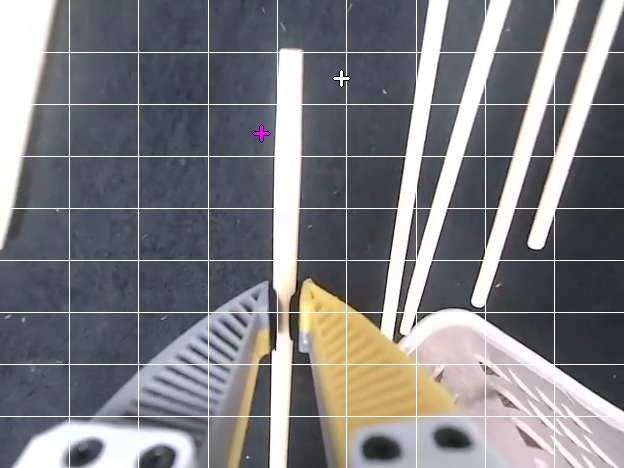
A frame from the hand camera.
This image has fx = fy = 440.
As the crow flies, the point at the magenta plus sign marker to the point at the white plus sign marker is 0.034 m.
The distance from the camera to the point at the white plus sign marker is 0.153 m.
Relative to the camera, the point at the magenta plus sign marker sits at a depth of 0.161 m.
